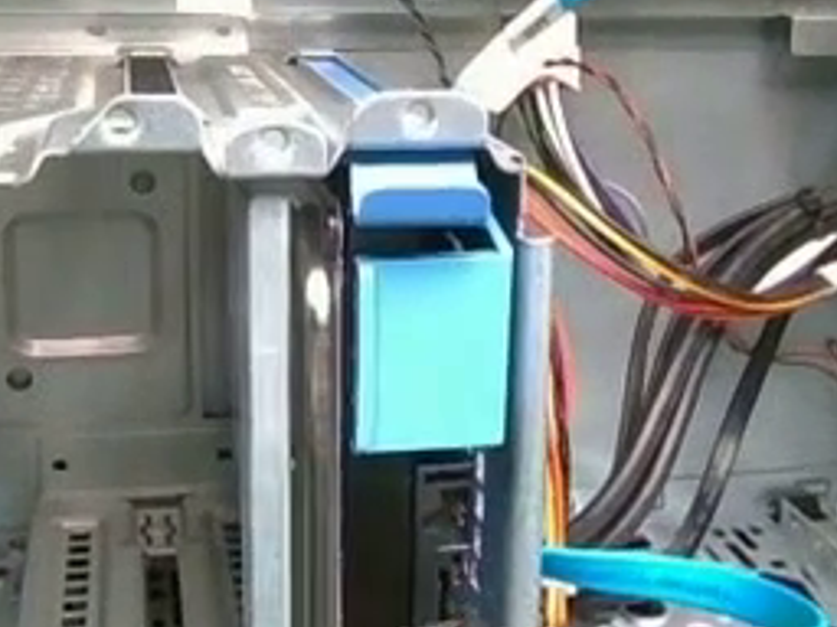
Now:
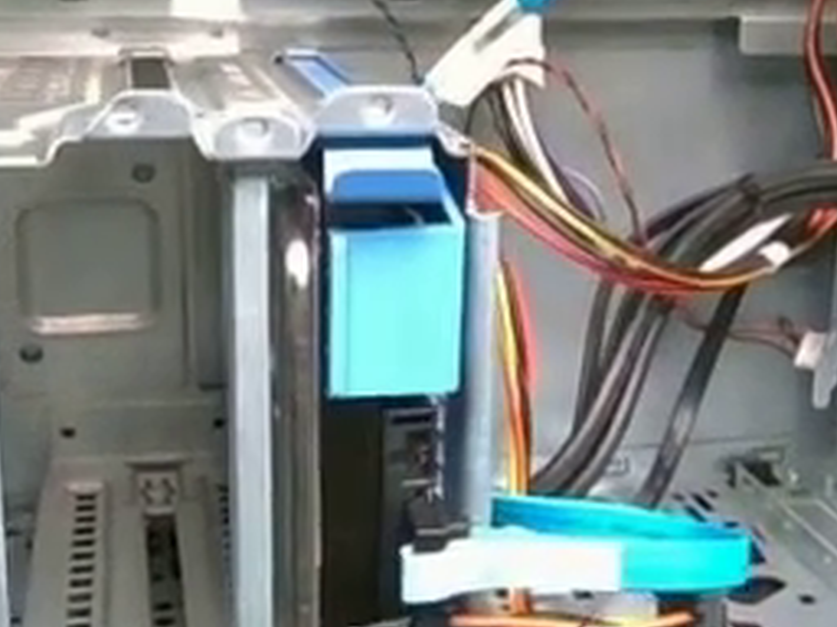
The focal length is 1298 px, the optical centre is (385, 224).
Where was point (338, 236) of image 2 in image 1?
[366, 264]
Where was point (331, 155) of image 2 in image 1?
[361, 171]
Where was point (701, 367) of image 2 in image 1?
[745, 393]
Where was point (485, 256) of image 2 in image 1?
[538, 287]
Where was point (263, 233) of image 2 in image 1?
[282, 259]
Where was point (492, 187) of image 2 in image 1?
[533, 204]
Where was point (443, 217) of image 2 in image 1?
[487, 242]
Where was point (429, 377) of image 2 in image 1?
[471, 427]
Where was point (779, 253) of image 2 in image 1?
out of view
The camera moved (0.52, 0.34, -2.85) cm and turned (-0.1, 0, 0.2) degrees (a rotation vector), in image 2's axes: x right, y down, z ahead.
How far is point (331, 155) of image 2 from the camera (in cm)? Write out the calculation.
Same point in image 1: (361, 171)
Lens distortion: small
Corrected for the turn = (361, 171) rotated by (0.1, 0, -0.2) degrees = (361, 169)
Parallax in x = 361 − 331 = 30 px
Pixels from centre = 361 − 385 = -24 px
Depth = (focal length × move right − pixels from centre × move ahead) / parallax = (1298 × 0.52 − (-24) × (-2.85)) / 30 = (674.96 − 68.4) / 30 = 606.56 / 30 = 20.2 cm
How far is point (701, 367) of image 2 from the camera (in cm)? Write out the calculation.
Same point in image 1: (745, 393)
Lens distortion: small
Corrected for the turn = (745, 393) rotated by (0.1, 0, -0.2) degrees = (746, 389)
Parallax in x = 746 − 701 = 45 px
Pixels from centre = 746 − 385 = 361 px
Depth = (focal length × move right − pixels from centre × move ahead) / parallax = (1298 × 0.52 − 361 × (-2.85)) / 45 = (674.96 − (-1028.85)) / 45 = 1703.81 / 45 = 37.9 cm
